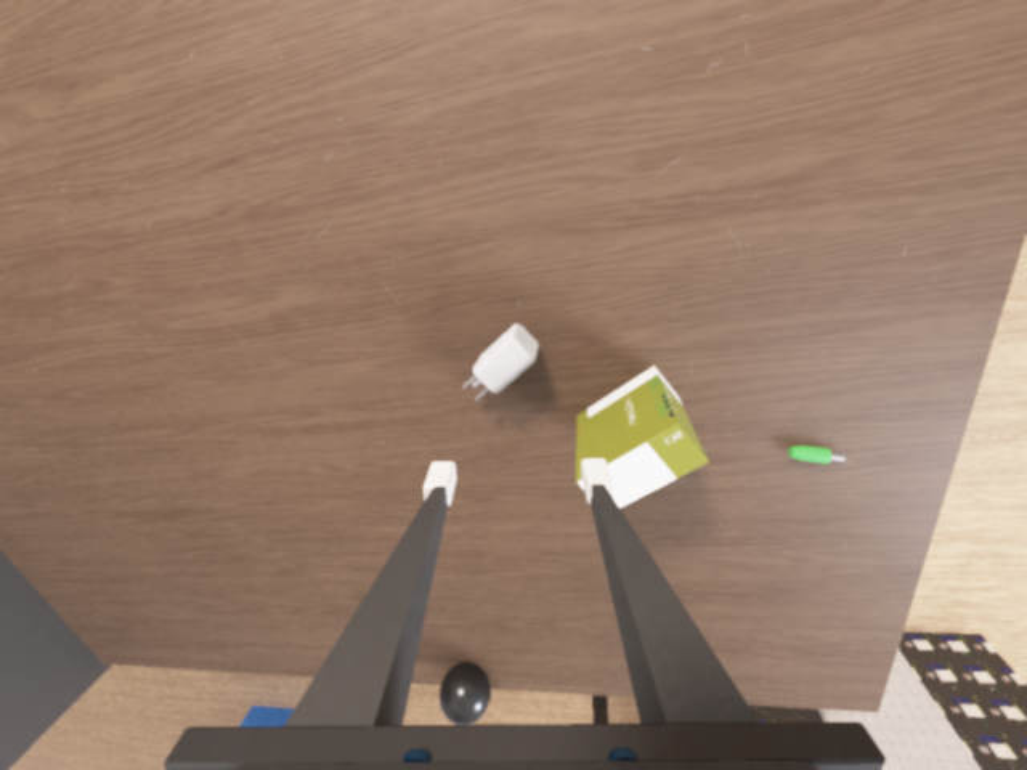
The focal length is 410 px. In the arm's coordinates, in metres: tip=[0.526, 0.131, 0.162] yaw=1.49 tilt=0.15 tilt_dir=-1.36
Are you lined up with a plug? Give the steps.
Plug: at (504, 360)
Going straight down, the gripper lands at: (547, 344)
Offset right in the image ~ -0.025 m
Offset up in the image ~ 0.001 m
Image right, in the arm's axes = (cos(yaw), sin(yaw)) = (cos(1.49), sin(1.49)) = (0.081, 0.997)
Image up, in the arm's axes = (-sin(yaw), cos(yaw)) = (-0.997, 0.081)
Move = offset right * image right + offset up * image up = -0.025 * (0.081, 0.997) + 0.001 * (-0.997, 0.081) = (-0.003, -0.025) m
Goal = tip + move = (0.526, 0.131) + (-0.003, -0.025) = (0.523, 0.106) m
Length of the move = sqrt((-0.003)**2 + (-0.025)**2) = 0.025 m
Lined up (within 0.02 m)? 0.025 >= 0.02, so no
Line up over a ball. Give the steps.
Ball: at (464, 693)
Going straight down, the gripper lands at: (547, 344)
Offset right in the image ~ -0.081 m
Offset up in the image ~ -0.372 m
Image right, in the arm's axes = (cos(yaw), sin(yaw)) = (cos(1.49), sin(1.49)) = (0.081, 0.997)
Image up, in the arm's axes = (-sin(yaw), cos(yaw)) = (-0.997, 0.081)
Move = offset right * image right + offset up * image up = -0.081 * (0.081, 0.997) + (-0.372) * (-0.997, 0.081) = (0.364, -0.111) m
Goal = tip + move = (0.526, 0.131) + (0.364, -0.111) = (0.890, 0.020) m
Length of the move = sqrt(0.364**2 + (-0.111)**2) = 0.381 m
Lined up already (within 0.02 m)? 0.381 >= 0.02, so no
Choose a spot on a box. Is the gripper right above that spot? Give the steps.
Box: at (639, 437)
Going straight down, the gripper lands at: (547, 344)
Offset right in the image ~ 0.058 m
Offset up in the image ~ -0.028 m
Image right, in the arm's axes = (cos(yaw), sin(yaw)) = (cos(1.49), sin(1.49)) = (0.081, 0.997)
Image up, in the arm's axes = (-sin(yaw), cos(yaw)) = (-0.997, 0.081)
Move = offset right * image right + offset up * image up = 0.058 * (0.081, 0.997) + (-0.028) * (-0.997, 0.081) = (0.033, 0.056) m
Goal = tip + move = (0.526, 0.131) + (0.033, 0.056) = (0.559, 0.187) m
Length of the move = sqrt(0.033**2 + 0.056**2) = 0.065 m
Lined up (within 0.02 m)? 0.065 >= 0.02, so no
